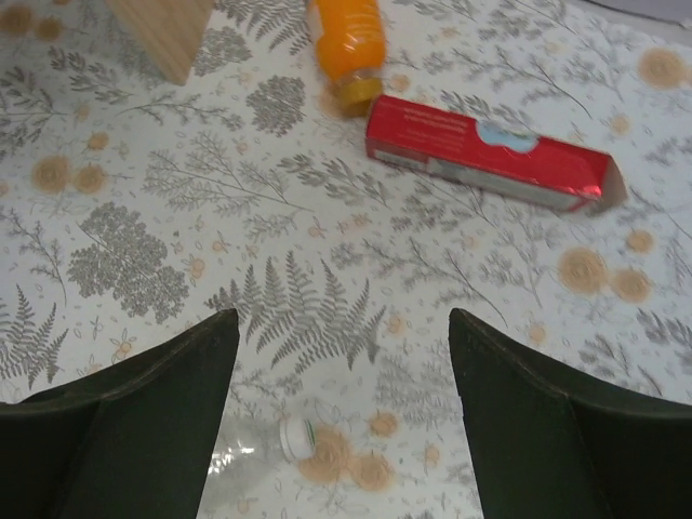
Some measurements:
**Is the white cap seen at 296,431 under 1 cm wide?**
No

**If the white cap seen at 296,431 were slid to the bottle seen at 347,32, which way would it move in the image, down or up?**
Up

